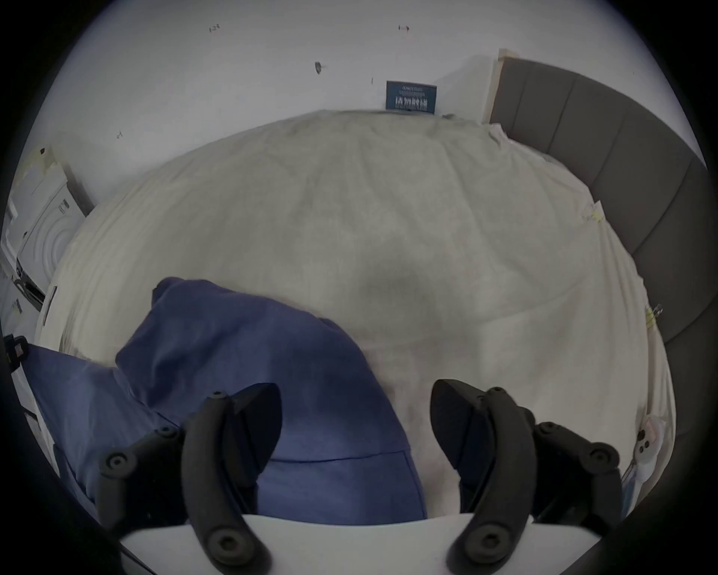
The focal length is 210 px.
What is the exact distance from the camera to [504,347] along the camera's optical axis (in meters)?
0.129

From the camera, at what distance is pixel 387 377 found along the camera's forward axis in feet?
0.417

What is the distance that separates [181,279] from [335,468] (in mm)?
216

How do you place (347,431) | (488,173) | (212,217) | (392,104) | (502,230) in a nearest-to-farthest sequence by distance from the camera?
(347,431)
(502,230)
(212,217)
(488,173)
(392,104)

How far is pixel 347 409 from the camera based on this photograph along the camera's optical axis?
0.383ft

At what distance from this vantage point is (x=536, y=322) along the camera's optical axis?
135mm

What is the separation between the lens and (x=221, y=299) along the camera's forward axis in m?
0.147

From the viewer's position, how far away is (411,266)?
16.9cm

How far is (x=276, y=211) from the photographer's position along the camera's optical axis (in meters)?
0.217

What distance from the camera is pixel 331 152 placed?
0.296 m

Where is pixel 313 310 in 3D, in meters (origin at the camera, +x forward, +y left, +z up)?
(0.154, 0.034, -0.016)

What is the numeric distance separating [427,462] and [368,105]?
2.862ft

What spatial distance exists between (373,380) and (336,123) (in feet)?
1.819

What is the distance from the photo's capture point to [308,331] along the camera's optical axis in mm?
140

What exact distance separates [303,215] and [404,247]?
0.361 feet

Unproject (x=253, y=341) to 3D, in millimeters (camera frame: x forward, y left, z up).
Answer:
(139, 77, -39)

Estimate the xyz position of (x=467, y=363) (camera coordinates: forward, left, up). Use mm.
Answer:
(127, -73, -51)

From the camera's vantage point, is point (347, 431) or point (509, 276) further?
point (509, 276)

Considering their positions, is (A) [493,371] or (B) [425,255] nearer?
(A) [493,371]

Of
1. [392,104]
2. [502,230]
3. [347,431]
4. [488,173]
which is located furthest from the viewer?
[392,104]

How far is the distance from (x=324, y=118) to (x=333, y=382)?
0.657 m

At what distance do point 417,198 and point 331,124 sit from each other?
376 mm
